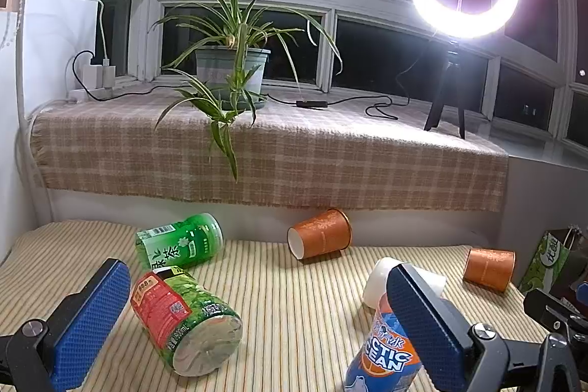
Which way in the image would the white cup near column 376, row 283 need to slide to cover the green can near column 189, row 242, left or right?
left

If you packed items into a bag while scanning the picture left to right, would the green can near column 189, row 242 go in after the white cup near column 376, row 283?
no

